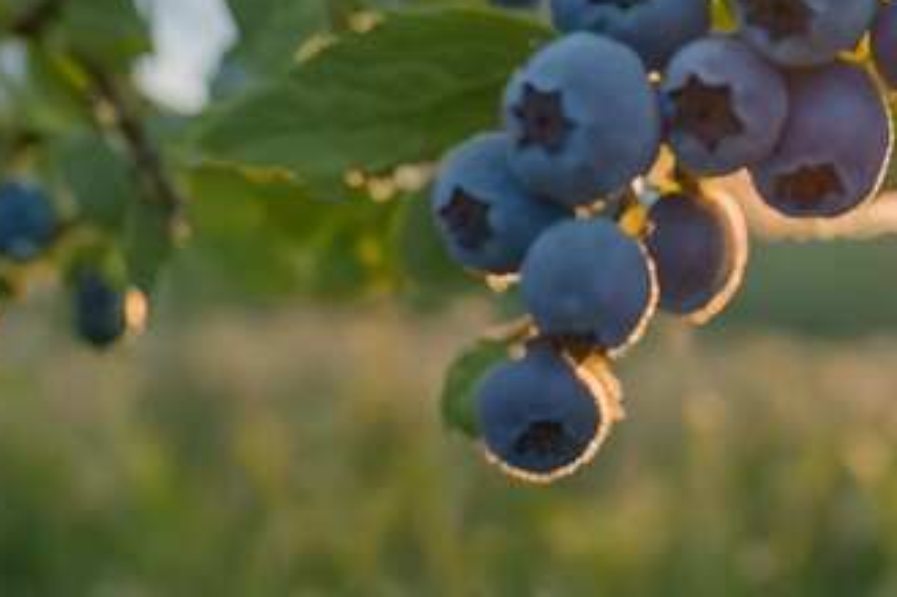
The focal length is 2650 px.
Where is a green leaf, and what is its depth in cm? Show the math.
Pixel: (380, 96)
Edges: (208, 154), (549, 34)
Apparent size = √((549 − 208)² + (154 − 34)²) = 361 px
Real size ≈ 3.3 cm
Distance = focal length × real size ÷ apparent size = 2650 × 3.3 ÷ 361 = 24.2 cm
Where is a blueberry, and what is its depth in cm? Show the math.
Pixel: (582, 118)
Edges: (565, 203), (595, 34)
Apparent size = √((595 − 565)² + (203 − 34)²) = 172 px
Real size ≈ 1.4 cm
Distance = focal length × real size ÷ apparent size = 2650 × 1.4 ÷ 172 = 21.6 cm
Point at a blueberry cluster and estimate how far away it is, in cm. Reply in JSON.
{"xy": [693, 126], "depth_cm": 22.1}
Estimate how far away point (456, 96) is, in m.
0.24
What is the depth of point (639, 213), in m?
0.25
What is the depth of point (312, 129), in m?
0.24
